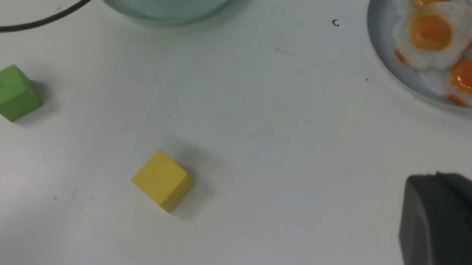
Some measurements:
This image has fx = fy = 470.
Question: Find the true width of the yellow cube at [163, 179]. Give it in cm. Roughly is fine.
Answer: The yellow cube at [163, 179] measures 5 cm across.

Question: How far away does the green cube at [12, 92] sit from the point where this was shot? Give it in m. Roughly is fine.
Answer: Relative to the camera, the green cube at [12, 92] sits at a depth of 0.44 m.

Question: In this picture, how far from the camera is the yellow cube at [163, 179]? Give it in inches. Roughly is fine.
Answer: Relative to the camera, the yellow cube at [163, 179] sits at a depth of 16 in.

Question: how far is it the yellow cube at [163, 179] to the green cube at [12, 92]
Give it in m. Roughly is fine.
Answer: Straight-line distance, the yellow cube at [163, 179] to the green cube at [12, 92]: 0.17 m.

